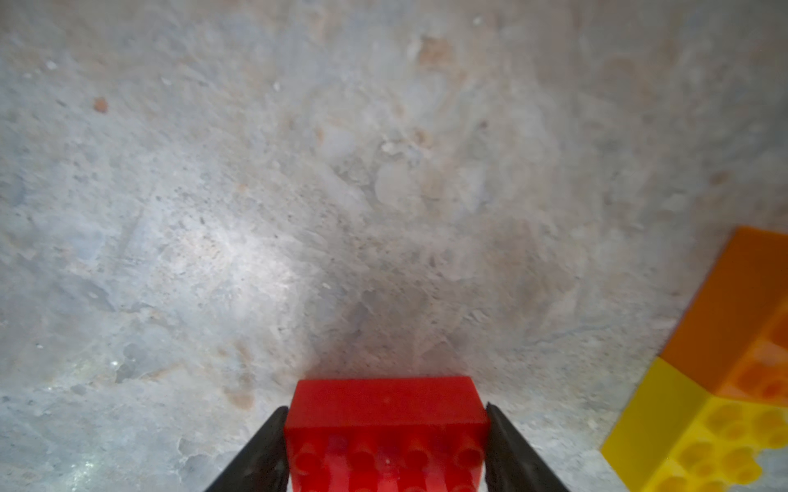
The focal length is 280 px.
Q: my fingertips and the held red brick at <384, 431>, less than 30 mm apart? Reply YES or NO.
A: YES
